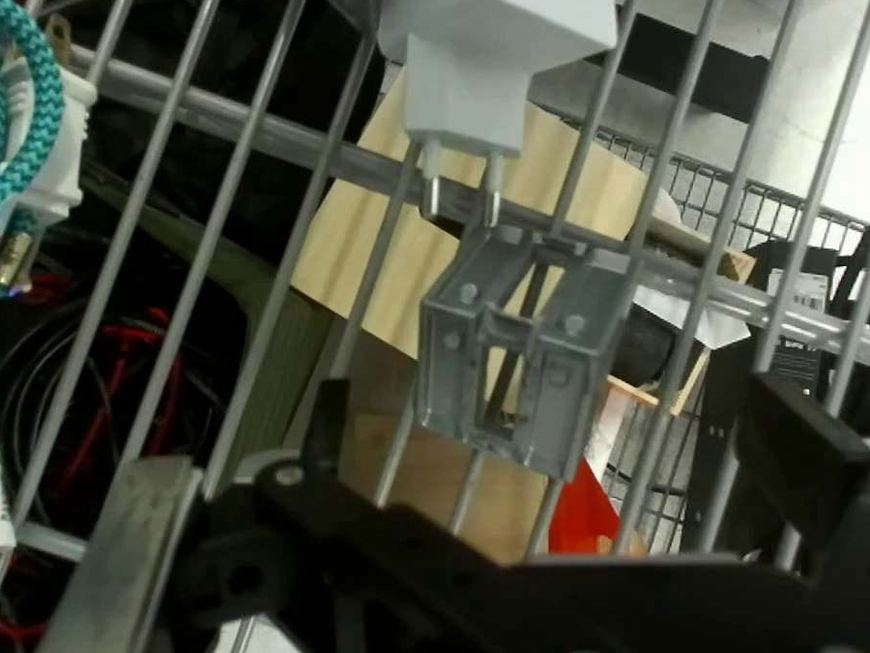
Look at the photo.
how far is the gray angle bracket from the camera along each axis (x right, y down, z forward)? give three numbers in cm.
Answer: (3.2, 0.3, 16.4)
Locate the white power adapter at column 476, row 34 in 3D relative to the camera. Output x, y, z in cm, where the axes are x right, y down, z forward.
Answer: (1.1, -6.4, 15.3)
